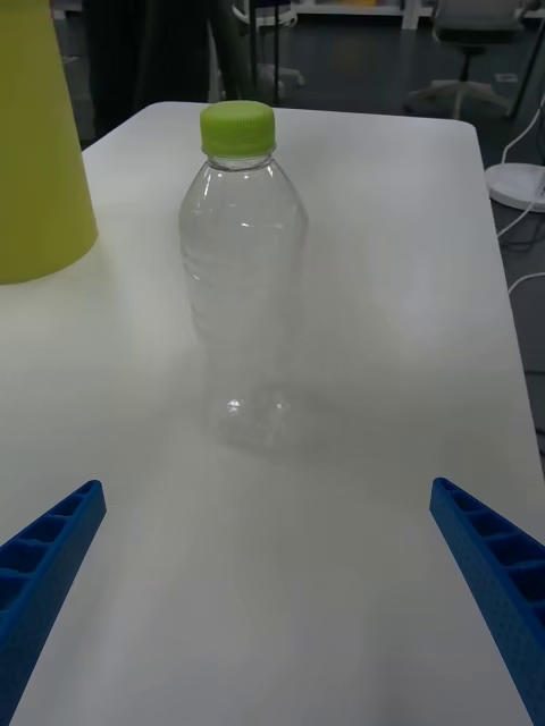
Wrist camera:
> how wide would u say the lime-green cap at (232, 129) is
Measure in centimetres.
around 3.0 centimetres
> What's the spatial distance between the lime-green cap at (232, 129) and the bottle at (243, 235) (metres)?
around 0.042 metres
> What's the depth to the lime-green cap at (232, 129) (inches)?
around 6.9 inches
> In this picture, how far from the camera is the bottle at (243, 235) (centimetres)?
around 19.9 centimetres
